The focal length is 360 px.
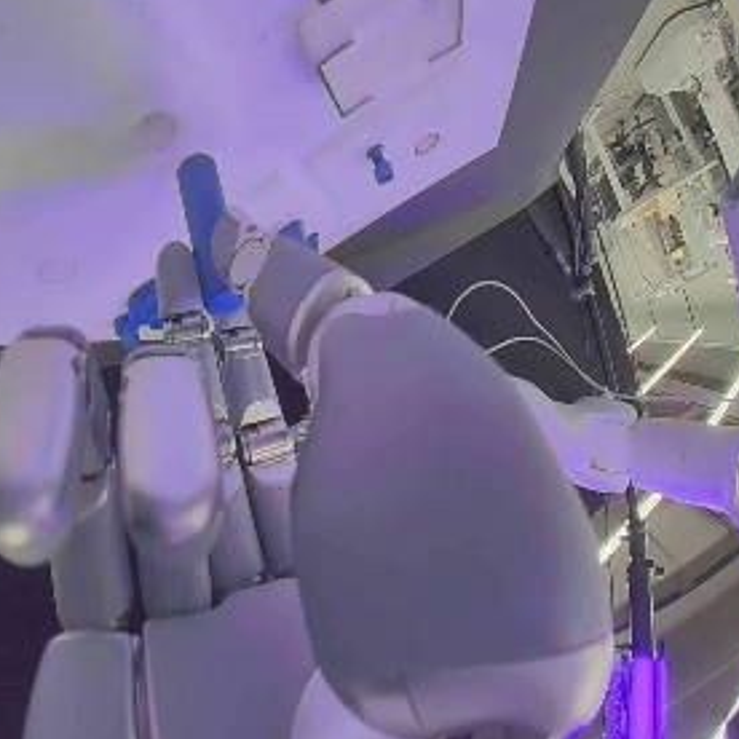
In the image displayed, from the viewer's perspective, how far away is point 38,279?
0.157 m

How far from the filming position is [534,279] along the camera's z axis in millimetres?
767

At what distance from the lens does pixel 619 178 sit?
2594 millimetres

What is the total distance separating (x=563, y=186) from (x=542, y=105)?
21.59 inches

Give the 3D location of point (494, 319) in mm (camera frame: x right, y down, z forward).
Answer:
(278, -87, 781)

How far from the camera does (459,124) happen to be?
0.261m

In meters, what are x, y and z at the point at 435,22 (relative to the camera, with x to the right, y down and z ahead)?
(0.032, -0.120, 0.129)

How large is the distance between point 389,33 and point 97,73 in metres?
0.116

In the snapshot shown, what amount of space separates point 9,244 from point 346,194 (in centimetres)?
23.5

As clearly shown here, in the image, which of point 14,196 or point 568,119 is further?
point 568,119

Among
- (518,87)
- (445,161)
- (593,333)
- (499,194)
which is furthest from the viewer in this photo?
(593,333)

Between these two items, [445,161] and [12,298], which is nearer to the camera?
[12,298]

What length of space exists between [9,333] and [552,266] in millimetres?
908

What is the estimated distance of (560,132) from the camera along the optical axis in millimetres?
394

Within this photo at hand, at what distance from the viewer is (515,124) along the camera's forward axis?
0.316 m

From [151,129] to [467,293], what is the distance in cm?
72.2

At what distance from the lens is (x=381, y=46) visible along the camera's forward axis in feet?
0.431

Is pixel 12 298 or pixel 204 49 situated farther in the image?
pixel 12 298

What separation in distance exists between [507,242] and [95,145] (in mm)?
797

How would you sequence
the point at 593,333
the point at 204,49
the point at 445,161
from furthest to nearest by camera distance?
the point at 593,333
the point at 445,161
the point at 204,49

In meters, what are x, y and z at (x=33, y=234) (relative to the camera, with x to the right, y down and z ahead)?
(-0.170, -0.056, 0.128)

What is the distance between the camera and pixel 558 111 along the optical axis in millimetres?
326

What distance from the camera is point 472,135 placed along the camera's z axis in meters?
0.291
